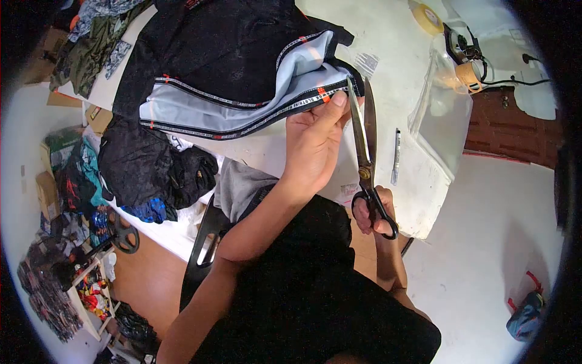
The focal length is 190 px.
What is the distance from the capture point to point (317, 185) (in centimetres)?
22.5

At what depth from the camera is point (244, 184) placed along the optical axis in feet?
1.39

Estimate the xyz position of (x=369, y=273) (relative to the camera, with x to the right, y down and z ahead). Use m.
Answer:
(0.203, 0.202, 0.379)

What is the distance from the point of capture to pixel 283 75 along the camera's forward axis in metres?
0.20

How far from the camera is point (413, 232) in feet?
1.50

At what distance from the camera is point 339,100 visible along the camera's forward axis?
0.17 m

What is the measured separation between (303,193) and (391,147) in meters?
0.31

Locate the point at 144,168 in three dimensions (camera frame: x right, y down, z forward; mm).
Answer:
(-844, -120, 887)

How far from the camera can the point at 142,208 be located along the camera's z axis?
943mm

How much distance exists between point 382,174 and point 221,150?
371mm

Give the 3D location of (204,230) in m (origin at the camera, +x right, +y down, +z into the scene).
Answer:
(-0.245, 0.130, 0.527)

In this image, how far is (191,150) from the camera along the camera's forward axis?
0.98 meters

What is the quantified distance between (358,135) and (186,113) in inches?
12.85

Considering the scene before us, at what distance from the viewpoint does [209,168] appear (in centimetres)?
101.4

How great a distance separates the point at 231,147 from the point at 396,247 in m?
0.39

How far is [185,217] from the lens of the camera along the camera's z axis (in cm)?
104.6
